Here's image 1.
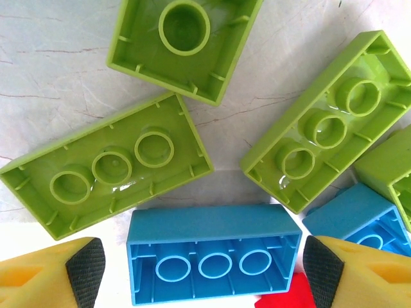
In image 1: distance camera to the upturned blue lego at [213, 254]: 9.2 cm
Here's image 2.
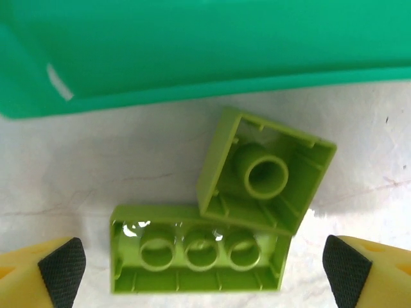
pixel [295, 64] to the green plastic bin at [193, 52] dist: 3.6 cm
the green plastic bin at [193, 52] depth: 8.2 cm
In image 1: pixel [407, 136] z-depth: 10.0 cm
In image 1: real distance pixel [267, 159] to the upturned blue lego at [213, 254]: 4.1 cm
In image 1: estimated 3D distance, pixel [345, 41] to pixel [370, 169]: 5.0 cm
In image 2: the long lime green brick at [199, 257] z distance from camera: 9.3 cm
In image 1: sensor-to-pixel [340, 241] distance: 8.2 cm
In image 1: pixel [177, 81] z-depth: 8.1 cm
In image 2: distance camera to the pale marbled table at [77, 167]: 8.9 cm
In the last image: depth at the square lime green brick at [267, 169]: 8.0 cm
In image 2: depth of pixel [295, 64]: 8.7 cm
